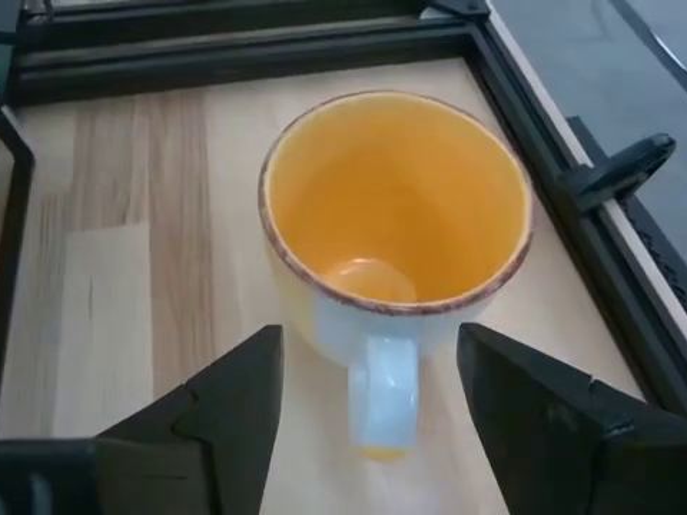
* **the white handle located at (385, 386) distance to camera:** 0.14m.
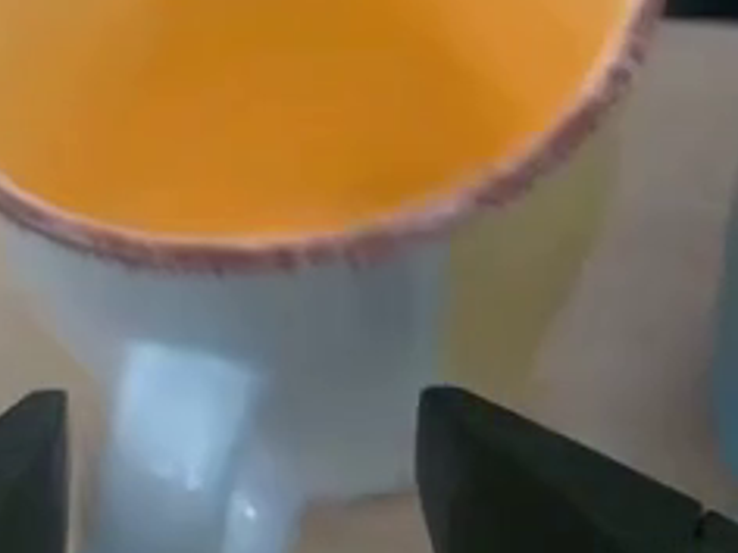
* **the orange mug located at (286, 120) distance to camera:** 0.18m.
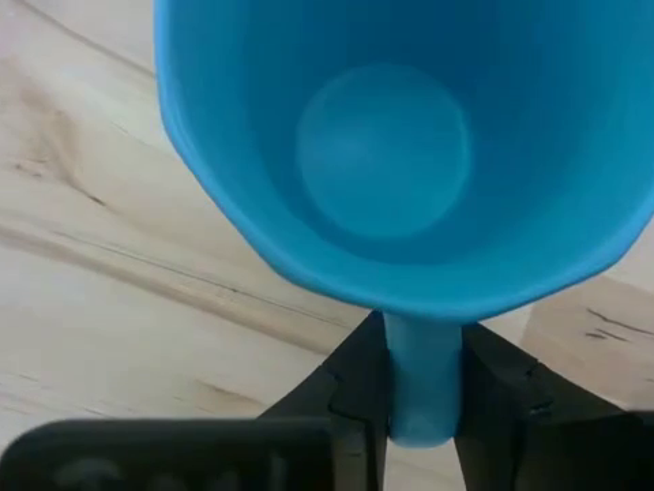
* **the surface at (168, 213) distance to camera:** 0.16m.
